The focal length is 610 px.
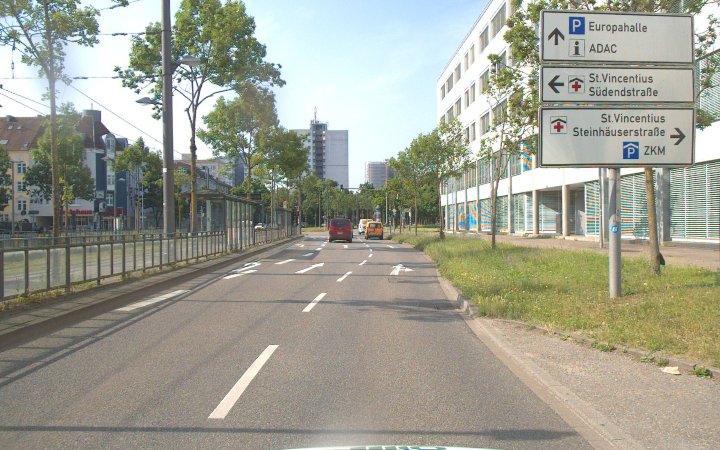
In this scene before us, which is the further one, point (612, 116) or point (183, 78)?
point (183, 78)

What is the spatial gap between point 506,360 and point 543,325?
2.00 metres

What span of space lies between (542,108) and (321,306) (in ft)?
19.7

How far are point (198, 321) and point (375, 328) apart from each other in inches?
109

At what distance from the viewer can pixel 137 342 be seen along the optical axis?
778 cm

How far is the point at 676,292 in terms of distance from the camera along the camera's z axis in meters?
9.86

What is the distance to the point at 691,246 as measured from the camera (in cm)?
2170

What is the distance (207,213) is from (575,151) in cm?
1901

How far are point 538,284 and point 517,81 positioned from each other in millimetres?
4316

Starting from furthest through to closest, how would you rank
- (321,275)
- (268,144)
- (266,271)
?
(268,144)
(266,271)
(321,275)

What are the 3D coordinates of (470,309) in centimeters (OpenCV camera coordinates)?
(193, 156, 1120)

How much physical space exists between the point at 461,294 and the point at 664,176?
1511 cm

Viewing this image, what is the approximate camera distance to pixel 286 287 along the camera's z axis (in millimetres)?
14447

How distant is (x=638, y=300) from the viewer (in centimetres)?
982

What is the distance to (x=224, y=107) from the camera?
3521 cm

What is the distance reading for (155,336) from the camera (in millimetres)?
8247

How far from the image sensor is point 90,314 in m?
9.88

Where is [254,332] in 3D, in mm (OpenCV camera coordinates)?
(-1596, 1504, 8639)

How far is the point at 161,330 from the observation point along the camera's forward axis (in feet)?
28.3

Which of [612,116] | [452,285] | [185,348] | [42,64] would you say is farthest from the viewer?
[452,285]

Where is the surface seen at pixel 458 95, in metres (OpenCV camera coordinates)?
(9.89, -12.85, 65.08)

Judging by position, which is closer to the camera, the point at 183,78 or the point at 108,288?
the point at 108,288

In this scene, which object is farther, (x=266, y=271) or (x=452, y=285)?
(x=266, y=271)
